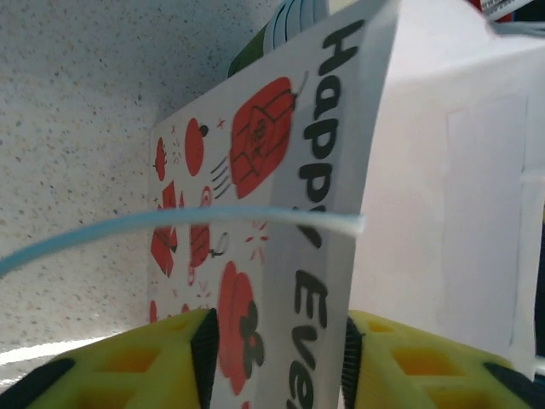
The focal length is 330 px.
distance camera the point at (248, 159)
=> 15.1 cm
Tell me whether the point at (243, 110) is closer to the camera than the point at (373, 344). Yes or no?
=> no
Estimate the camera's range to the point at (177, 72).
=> 31.8 cm
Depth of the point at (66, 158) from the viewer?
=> 27.0 cm
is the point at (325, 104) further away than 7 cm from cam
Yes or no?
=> yes
